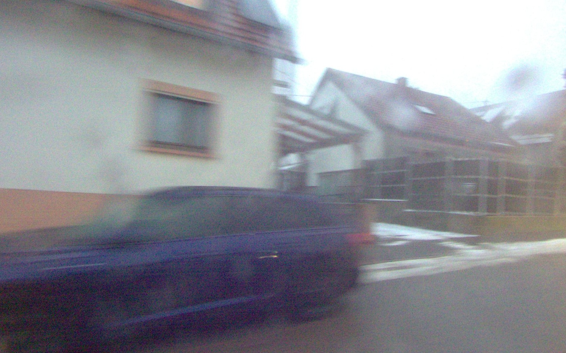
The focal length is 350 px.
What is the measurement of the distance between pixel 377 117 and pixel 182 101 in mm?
11213

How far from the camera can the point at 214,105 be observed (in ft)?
25.9

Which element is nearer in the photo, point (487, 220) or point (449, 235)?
point (449, 235)

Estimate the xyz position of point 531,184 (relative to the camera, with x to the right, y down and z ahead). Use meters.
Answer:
(9.09, 0.28, 12.97)

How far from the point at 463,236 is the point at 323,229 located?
9.25m

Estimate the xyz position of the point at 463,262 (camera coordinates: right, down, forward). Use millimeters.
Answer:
(3648, 1673, 7098)

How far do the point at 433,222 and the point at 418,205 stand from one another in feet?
3.64

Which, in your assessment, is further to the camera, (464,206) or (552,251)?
(464,206)

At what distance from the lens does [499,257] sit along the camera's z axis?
783 centimetres

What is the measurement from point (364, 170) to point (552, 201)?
24.1ft

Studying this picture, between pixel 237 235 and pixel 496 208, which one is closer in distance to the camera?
pixel 237 235

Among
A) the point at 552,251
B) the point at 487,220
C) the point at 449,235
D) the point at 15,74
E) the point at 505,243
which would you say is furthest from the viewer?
the point at 487,220

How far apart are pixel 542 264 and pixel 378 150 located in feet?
33.4

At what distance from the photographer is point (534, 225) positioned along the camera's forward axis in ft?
42.3

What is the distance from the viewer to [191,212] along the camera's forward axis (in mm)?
3224

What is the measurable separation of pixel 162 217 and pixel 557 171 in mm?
16075

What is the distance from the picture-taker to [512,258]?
7.77 meters

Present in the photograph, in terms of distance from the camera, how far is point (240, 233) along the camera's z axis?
351 centimetres

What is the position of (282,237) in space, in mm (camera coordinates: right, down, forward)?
(-12, 627, 3751)

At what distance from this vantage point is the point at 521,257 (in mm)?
7799

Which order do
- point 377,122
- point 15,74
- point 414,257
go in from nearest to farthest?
1. point 15,74
2. point 414,257
3. point 377,122

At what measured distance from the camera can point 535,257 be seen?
7.95m

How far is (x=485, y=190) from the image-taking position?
38.9 ft
